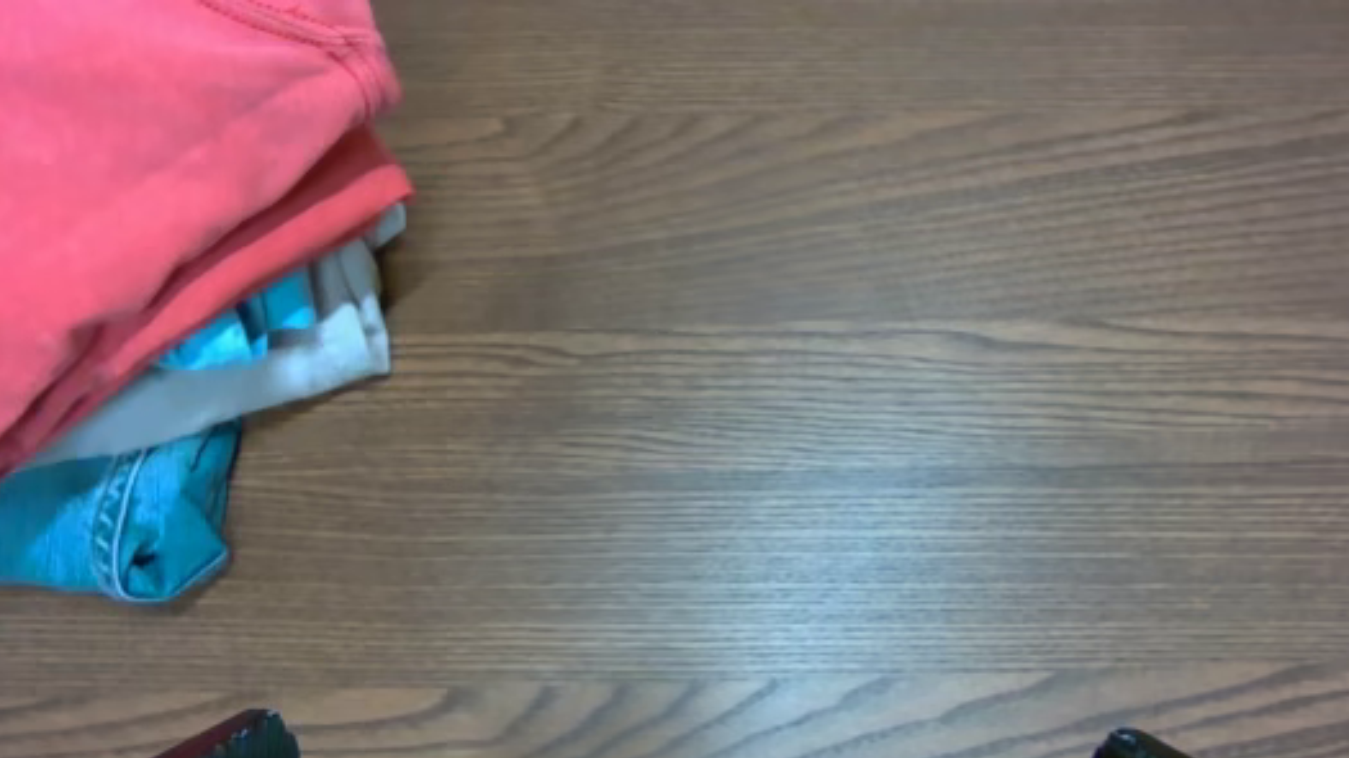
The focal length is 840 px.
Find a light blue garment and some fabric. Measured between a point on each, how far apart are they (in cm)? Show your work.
Light blue garment: at (91, 525), depth ~ 32.3 cm
Fabric: at (124, 158), depth ~ 26.1 cm
Difference in the image plane ~ 13.3 cm
Depth difference = 32.3 - 26.1 = 6.2 cm
Distance = sqrt(difference in the image plane**2 + depth difference**2) = sqrt(13.3**2 + 6.2**2) = 14.7 cm
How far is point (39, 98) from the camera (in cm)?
25.0
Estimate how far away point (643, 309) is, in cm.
39.6
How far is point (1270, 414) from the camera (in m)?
0.38
